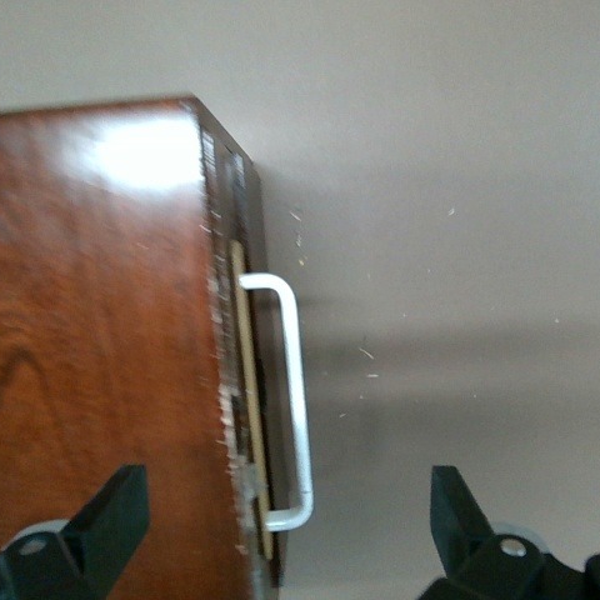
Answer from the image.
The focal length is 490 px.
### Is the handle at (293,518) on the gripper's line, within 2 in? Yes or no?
no

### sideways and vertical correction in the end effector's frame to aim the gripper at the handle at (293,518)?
left by 2 mm; down by 85 mm

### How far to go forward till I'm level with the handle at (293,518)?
134 mm

